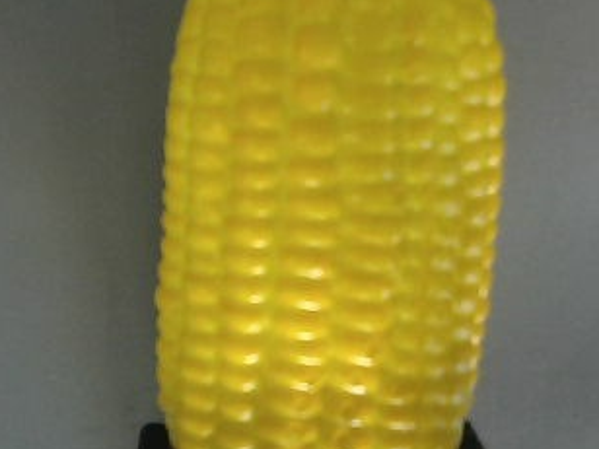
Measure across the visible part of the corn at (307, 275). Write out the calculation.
Actual span ≈ 4.9 cm
Endpoints: (159, 268), (489, 285)
Span in the image = √((489 − 159)² + (285 − 268)²) = 330 px
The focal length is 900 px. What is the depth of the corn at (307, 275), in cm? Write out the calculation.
Depth = focal length × actual span / span in the image = 900 × 4.9 / 330 = 13.4 cm
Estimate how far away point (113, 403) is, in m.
0.167
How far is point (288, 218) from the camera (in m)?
0.124
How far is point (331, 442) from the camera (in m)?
0.126
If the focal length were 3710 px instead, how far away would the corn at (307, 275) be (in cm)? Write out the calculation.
Depth = focal length × actual span / span in the image = 3710 × 4.9 / 330 = 55.1 cm
